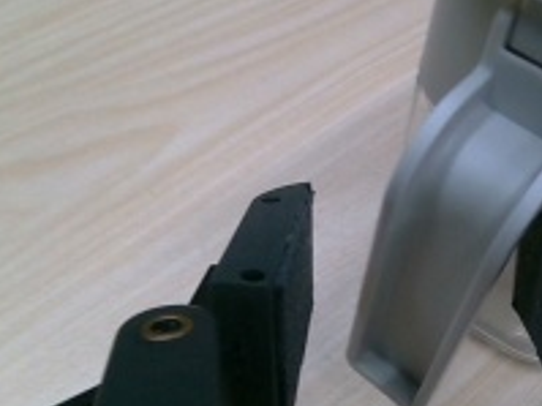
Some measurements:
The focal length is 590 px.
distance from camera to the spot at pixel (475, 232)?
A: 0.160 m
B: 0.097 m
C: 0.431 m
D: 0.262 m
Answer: B
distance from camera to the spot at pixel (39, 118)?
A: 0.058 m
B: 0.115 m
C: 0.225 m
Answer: C
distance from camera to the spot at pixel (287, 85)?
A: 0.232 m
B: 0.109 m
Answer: A
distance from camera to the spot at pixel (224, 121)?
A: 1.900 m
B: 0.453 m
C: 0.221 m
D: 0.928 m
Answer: C
